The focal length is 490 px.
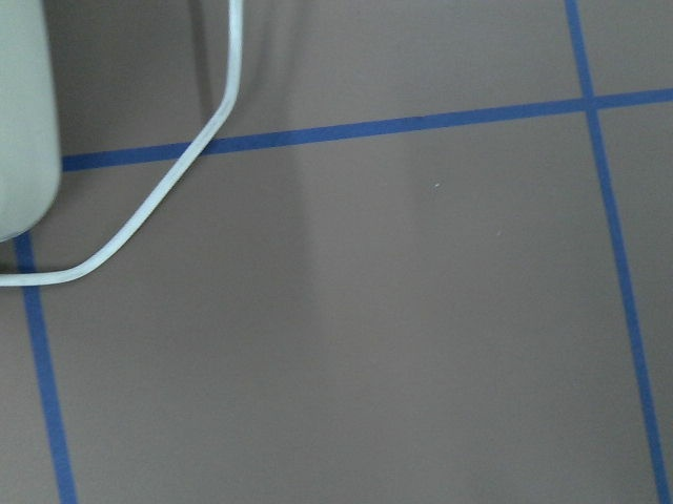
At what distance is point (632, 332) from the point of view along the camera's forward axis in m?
0.363

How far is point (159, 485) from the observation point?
305 millimetres

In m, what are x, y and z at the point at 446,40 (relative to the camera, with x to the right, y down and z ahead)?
(0.078, -0.152, 0.345)

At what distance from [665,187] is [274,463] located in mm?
350

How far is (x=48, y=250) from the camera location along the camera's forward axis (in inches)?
11.76

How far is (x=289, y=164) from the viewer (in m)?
0.325

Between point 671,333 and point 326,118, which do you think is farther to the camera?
point 671,333

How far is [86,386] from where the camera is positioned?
11.81 inches

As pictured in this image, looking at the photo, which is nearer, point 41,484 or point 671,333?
point 41,484

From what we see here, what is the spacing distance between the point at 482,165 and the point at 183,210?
207 millimetres

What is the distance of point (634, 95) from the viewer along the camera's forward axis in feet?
1.215

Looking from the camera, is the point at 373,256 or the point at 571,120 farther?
the point at 571,120

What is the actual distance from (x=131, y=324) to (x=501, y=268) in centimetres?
25.1

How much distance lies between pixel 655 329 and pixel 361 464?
9.53 inches

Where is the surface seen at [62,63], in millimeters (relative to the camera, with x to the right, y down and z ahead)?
(-172, -120, 304)

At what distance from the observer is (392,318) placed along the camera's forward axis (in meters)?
0.333

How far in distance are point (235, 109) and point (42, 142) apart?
0.114 m

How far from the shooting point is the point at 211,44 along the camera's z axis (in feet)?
1.048

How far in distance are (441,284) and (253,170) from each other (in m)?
0.149

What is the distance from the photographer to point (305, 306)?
12.72 inches

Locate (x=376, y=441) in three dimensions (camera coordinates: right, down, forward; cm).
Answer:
(2.7, 12.6, 32.8)
